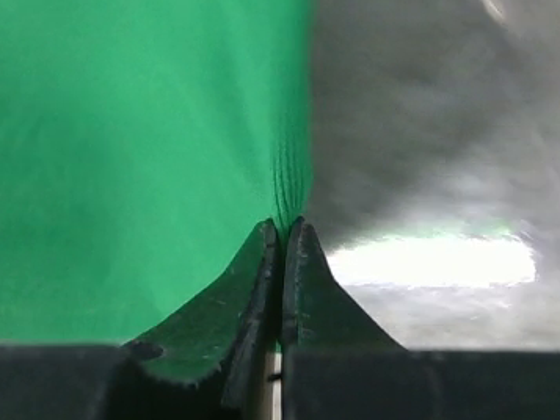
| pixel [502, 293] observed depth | 27 cm |
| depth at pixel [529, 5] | 24 cm |
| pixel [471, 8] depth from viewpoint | 25 cm |
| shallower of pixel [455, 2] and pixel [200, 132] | pixel [455, 2] |
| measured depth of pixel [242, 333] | 8 cm |
